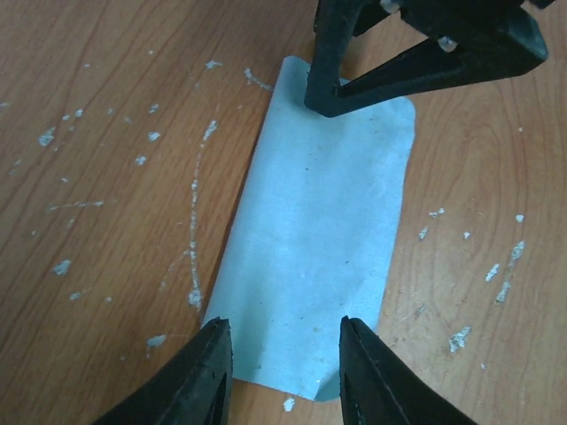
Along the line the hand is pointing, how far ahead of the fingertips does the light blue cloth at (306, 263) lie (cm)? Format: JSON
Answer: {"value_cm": 5.1}
